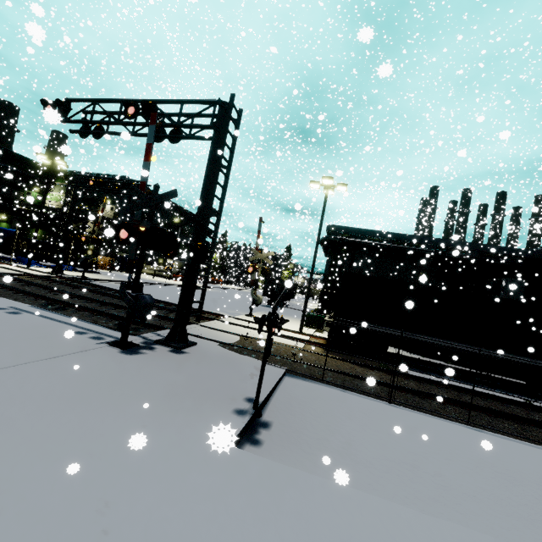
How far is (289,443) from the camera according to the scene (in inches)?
223

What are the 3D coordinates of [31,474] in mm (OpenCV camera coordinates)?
(-2833, 2412, 3209)

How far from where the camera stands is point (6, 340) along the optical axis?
7758mm

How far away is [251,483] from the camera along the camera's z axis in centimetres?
373

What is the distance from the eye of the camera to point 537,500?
5133 millimetres

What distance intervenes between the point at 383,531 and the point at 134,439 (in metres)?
3.30

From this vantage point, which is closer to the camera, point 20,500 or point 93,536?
point 93,536

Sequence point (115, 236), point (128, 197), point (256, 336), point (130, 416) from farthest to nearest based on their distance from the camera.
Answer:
point (128, 197) > point (256, 336) > point (115, 236) > point (130, 416)

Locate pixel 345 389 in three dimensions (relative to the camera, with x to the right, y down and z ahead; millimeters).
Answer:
(2322, 3729, 8492)

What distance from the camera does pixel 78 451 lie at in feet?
12.2

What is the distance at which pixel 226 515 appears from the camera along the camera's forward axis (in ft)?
10.4

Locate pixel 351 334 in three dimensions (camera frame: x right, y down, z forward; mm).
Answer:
(4058, 3242, 13742)

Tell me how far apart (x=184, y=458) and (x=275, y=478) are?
1367 mm

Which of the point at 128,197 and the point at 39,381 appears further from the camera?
the point at 128,197

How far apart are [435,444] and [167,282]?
120 ft

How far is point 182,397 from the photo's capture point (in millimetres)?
5805

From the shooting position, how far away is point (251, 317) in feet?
65.2

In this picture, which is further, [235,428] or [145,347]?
[145,347]

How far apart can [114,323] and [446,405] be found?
12762mm

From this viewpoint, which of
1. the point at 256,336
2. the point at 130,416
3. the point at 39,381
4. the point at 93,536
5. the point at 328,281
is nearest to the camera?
the point at 93,536

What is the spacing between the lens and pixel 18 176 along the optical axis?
4294 centimetres

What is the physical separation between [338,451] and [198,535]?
3.56 m

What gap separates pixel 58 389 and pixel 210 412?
2.90 m
